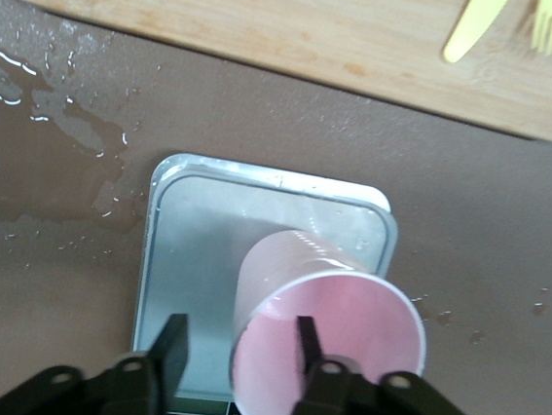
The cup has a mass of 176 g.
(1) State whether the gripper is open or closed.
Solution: It is open.
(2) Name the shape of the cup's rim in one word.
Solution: Round
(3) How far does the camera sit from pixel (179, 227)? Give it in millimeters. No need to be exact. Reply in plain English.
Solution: Looking through the camera, pixel (179, 227) is about 207 mm away.
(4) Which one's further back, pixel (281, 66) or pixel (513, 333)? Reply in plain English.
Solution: Between pixel (281, 66) and pixel (513, 333), the one lying at greater depth is pixel (513, 333).
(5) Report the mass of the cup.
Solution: 176 g
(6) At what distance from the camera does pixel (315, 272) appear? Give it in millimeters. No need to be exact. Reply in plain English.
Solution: Relative to the camera, pixel (315, 272) sits at a depth of 142 mm.
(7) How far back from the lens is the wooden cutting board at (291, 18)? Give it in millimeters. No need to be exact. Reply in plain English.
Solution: Measured from the camera, the wooden cutting board at (291, 18) is 206 mm away.
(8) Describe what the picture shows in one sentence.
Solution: A black gripper reaches toward a pink cup lying on a light tray on a wet brownish-grey surface, with a wooden board holding yellow cutlery at the top.
